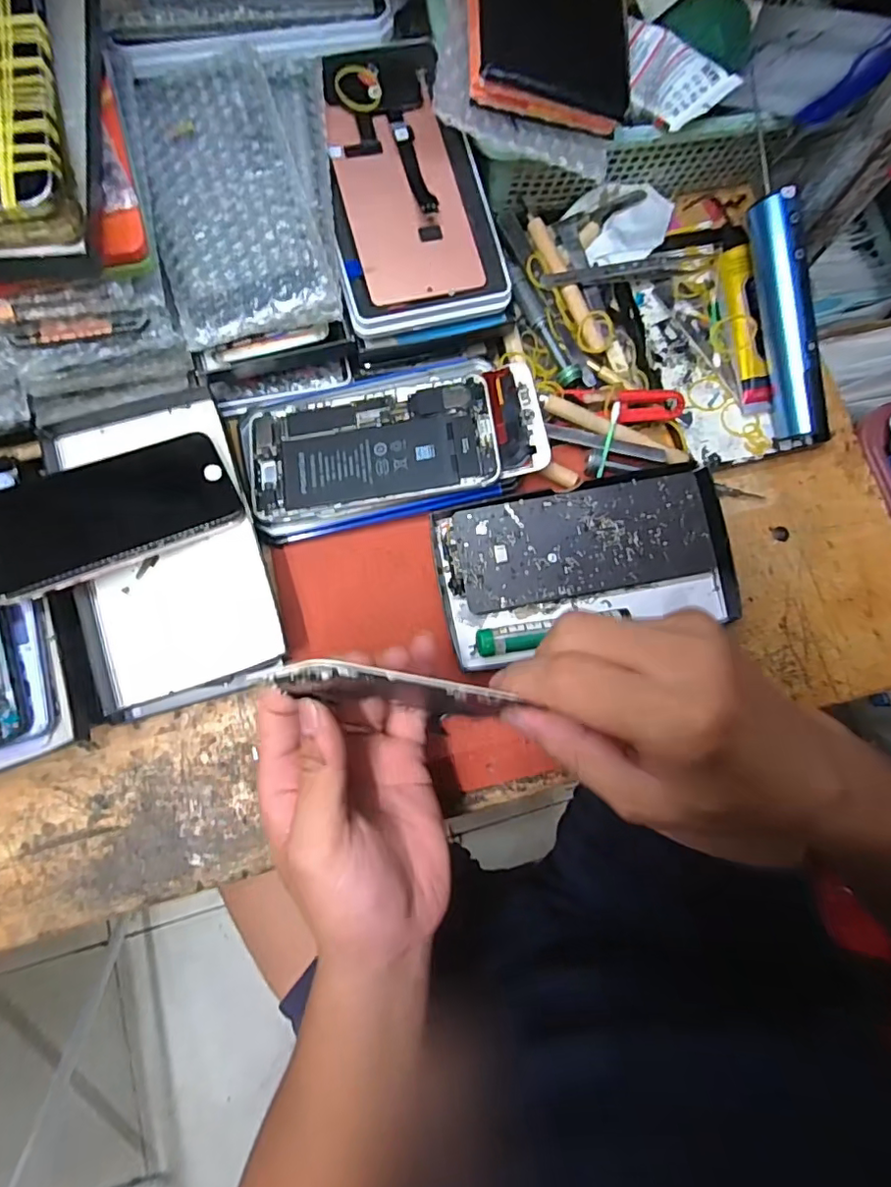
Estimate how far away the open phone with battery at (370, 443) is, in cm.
35.2
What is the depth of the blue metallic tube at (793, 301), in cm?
37.1
